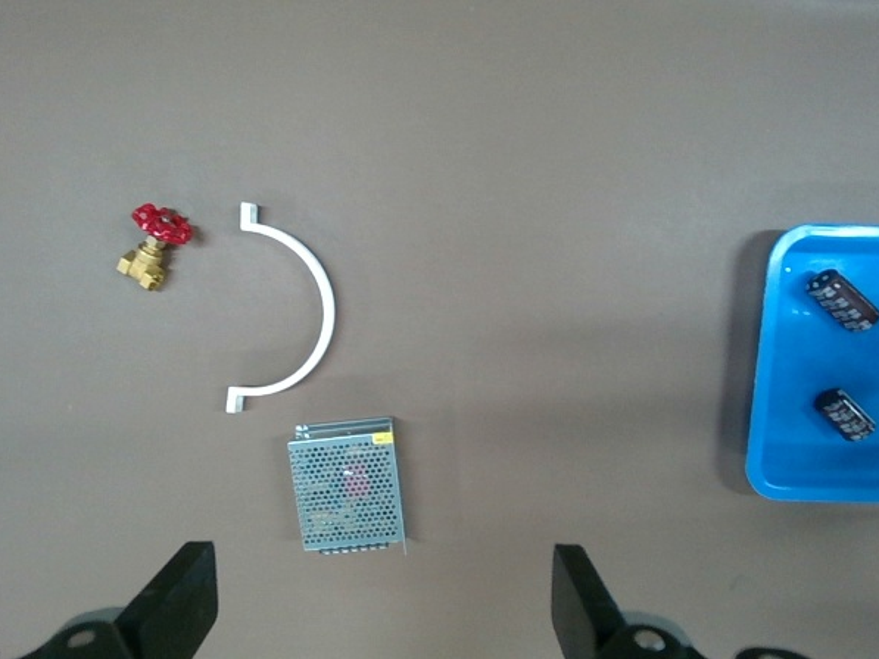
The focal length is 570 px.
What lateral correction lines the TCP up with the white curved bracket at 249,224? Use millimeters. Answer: left by 145
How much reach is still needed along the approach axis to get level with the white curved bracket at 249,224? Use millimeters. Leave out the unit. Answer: 368
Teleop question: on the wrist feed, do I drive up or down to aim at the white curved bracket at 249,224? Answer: up
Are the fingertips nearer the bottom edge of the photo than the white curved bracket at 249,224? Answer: yes
